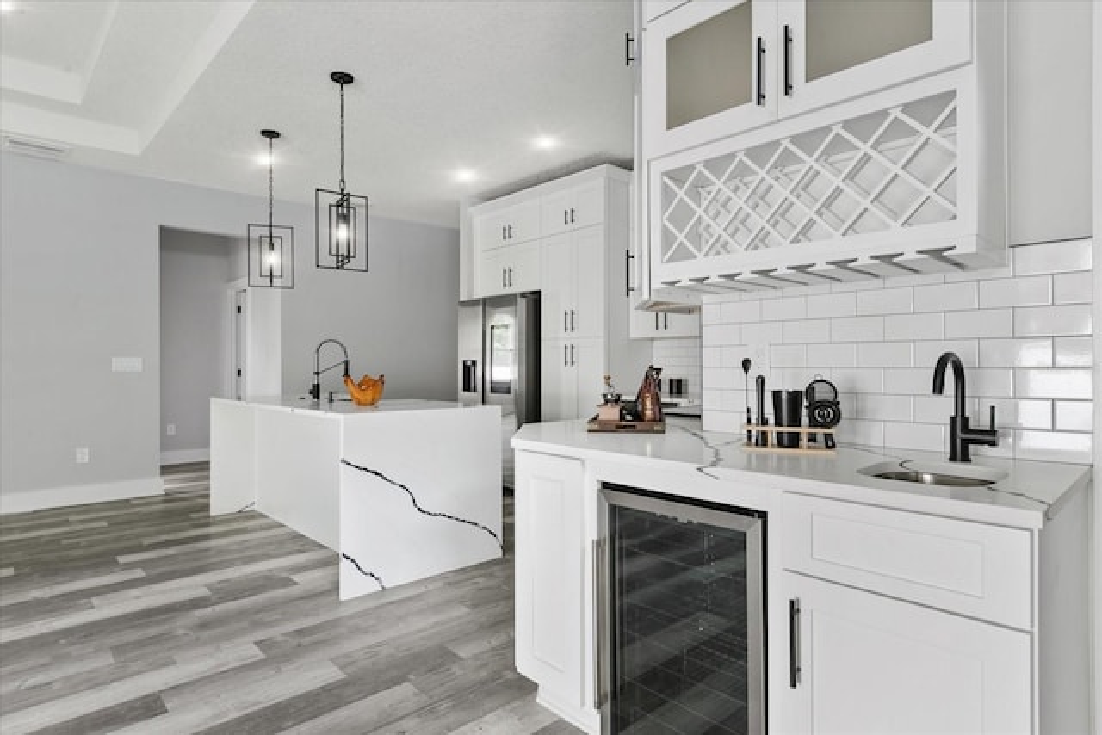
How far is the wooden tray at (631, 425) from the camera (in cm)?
213.9
